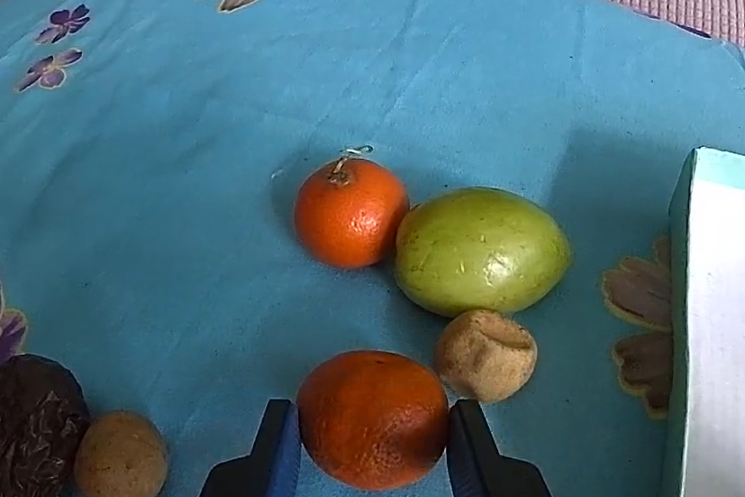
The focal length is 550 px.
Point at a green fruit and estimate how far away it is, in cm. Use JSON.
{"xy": [477, 245], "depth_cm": 14.0}
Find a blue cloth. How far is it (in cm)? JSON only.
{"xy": [112, 140], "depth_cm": 22.0}
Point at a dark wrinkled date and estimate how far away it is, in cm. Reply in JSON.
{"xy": [32, 425], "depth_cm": 11.6}
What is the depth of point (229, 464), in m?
0.093
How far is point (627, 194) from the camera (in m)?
0.181
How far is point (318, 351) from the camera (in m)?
0.153
